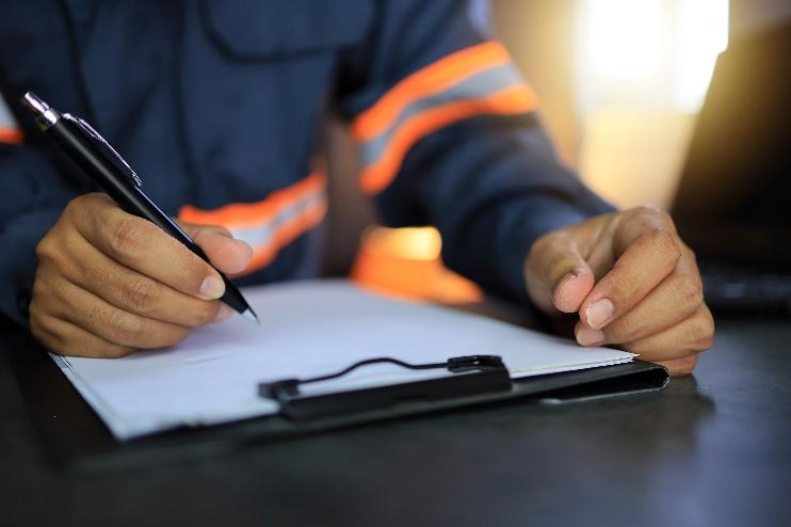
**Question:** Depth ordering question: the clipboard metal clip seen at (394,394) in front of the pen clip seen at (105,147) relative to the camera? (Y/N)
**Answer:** Y

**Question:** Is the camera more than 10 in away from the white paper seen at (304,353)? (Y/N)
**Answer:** Y

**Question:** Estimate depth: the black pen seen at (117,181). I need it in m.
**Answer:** Roughly 0.442 m

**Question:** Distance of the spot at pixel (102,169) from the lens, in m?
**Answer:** Roughly 0.439 m

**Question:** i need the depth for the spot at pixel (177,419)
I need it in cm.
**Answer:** Roughly 35.8 cm

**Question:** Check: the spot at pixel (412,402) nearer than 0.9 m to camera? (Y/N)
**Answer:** Y

